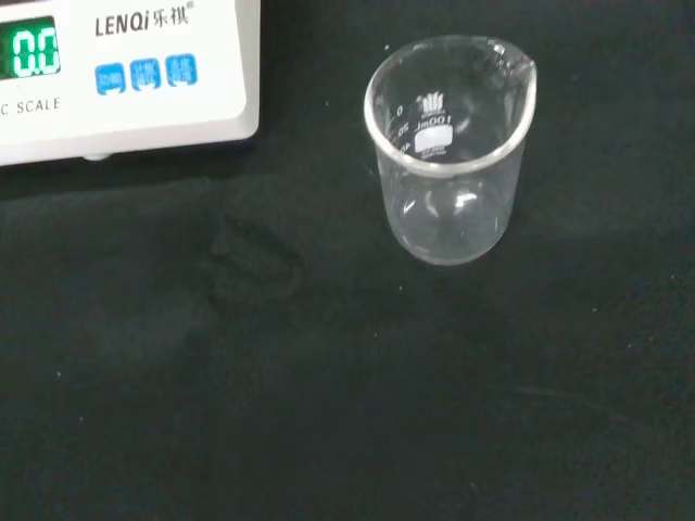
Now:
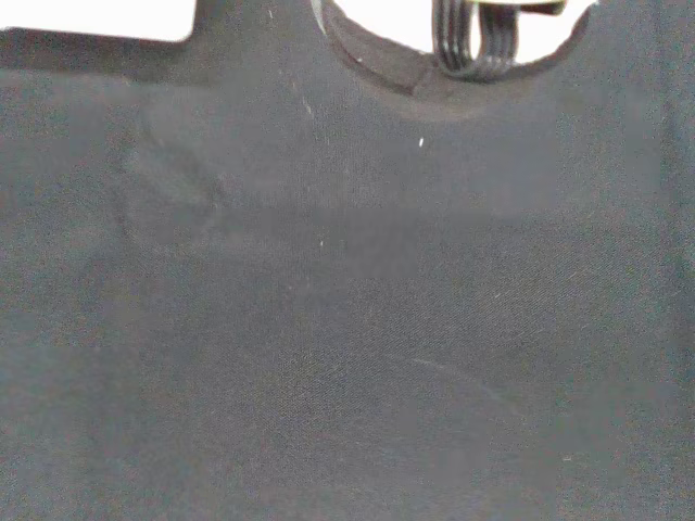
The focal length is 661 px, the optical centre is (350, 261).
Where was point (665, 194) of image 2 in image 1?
out of view
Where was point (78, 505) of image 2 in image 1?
out of view
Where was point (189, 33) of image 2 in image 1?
[256, 131]
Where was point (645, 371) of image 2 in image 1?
out of view
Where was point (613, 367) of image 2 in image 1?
out of view
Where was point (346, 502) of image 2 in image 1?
out of view
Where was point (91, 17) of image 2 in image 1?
[172, 131]
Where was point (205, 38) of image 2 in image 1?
[271, 134]
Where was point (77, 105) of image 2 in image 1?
[167, 208]
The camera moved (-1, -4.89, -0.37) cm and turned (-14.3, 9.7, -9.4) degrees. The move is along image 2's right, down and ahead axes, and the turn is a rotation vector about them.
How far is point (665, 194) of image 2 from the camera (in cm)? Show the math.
In image 1: out of view, so can't triangulate
Depth by eye ≈ 28.5 cm
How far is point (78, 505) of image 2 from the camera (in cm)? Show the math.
In image 1: out of view, so can't triangulate
Depth by eye ≈ 23.8 cm
